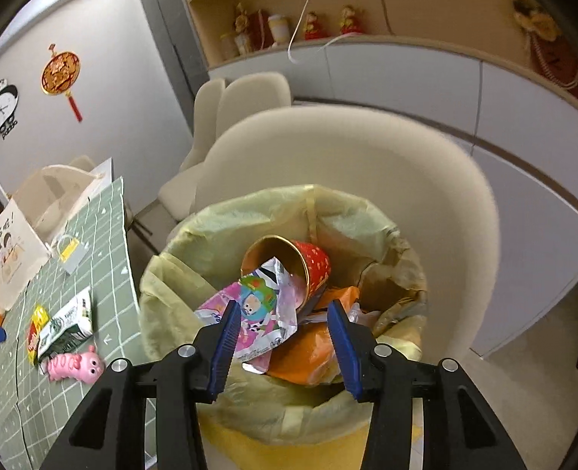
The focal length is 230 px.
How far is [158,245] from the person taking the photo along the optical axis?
5.081 feet

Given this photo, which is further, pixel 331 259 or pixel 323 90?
pixel 323 90

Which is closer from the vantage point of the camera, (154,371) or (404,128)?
(154,371)

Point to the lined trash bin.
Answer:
(176, 296)

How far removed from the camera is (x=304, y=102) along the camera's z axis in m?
0.705

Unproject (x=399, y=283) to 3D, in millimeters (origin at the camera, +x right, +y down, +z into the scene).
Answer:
(82, 35, 157)

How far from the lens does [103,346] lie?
0.190 meters

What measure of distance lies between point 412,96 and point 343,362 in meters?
0.575

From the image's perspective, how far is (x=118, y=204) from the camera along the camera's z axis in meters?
0.436

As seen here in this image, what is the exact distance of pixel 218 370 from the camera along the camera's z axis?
0.229 ft

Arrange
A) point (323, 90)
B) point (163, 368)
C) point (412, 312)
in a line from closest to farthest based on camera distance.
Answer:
point (163, 368)
point (412, 312)
point (323, 90)

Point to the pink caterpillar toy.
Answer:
(75,366)

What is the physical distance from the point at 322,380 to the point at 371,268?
104mm

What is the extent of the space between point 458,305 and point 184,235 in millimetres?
261

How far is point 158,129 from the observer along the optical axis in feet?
5.502

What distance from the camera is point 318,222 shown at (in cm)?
22.8

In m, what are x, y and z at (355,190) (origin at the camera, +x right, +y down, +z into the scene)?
(0.061, -0.041, 0.209)

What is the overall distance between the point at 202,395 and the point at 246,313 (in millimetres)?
110

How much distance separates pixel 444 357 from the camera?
0.185m
